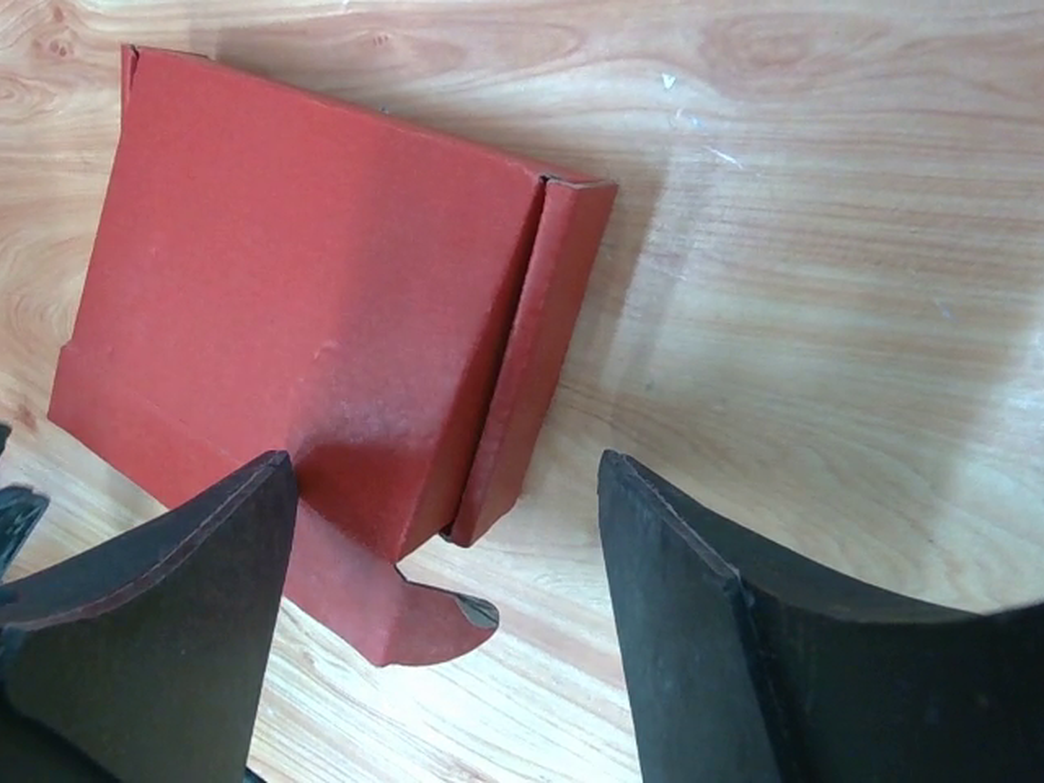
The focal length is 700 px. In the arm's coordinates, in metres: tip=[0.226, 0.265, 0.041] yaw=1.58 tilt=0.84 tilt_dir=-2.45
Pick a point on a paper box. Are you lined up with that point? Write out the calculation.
Paper box: pixel (340, 265)
Going straight down, the gripper lands at: (418, 472)
Error right in the picture ≈ -0.016 m
Error up in the picture ≈ 0.043 m
Picture right, in the arm's axes = (cos(yaw), sin(yaw)) = (cos(1.58), sin(1.58)) = (-0.009, 1.000)
Picture up, in the arm's axes = (-sin(yaw), cos(yaw)) = (-1.000, -0.009)
Move = error right × picture right + error up × picture up = -0.016 × (-0.009, 1.000) + 0.043 × (-1.000, -0.009) = (-0.043, -0.016) m
Goal = tip + move = (0.226, 0.265) + (-0.043, -0.016) = (0.183, 0.249) m
Length of the move = √((-0.043)² + (-0.016)²) = 0.046 m
Lined up (within 0.02 m)? 0.046 ≥ 0.02, so no
